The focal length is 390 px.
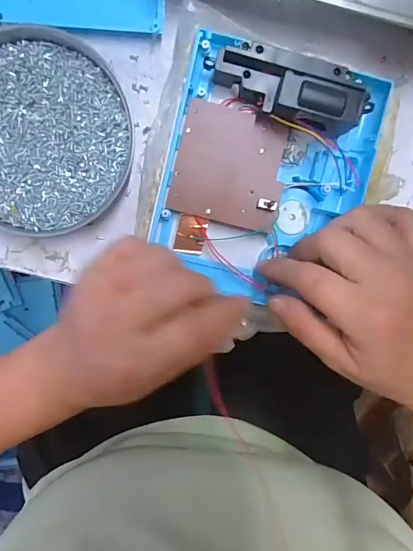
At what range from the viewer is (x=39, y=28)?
269mm

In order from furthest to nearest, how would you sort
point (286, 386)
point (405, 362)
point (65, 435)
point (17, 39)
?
1. point (286, 386)
2. point (65, 435)
3. point (17, 39)
4. point (405, 362)

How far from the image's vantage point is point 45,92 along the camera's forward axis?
27.9cm

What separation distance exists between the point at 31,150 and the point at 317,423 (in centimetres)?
46.9

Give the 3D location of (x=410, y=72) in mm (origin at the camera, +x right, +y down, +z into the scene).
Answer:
(153, -152, 291)

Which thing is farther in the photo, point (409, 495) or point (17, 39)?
point (409, 495)

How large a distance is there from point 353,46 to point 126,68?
16.8 cm

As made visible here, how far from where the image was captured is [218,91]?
0.259m

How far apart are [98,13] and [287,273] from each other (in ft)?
0.746

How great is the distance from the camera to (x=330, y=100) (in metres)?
0.226

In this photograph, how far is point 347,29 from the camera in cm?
28.7

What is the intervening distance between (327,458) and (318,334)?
0.364m

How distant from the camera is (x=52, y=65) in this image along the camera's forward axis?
27.4 cm

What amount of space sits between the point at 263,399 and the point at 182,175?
1.254ft

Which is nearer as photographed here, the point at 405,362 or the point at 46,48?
the point at 405,362

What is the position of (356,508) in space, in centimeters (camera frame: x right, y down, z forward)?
(8.8, 13.7, 23.0)

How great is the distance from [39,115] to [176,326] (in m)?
0.193

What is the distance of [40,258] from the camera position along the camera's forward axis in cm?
30.1

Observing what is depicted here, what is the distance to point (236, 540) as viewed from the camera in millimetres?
202

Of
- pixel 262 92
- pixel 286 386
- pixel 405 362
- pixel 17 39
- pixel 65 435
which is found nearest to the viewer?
pixel 405 362

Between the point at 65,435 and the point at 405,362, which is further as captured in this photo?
the point at 65,435

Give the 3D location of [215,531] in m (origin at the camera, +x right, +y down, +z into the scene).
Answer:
(0.005, 0.135, 0.205)

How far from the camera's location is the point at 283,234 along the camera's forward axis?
0.274 metres
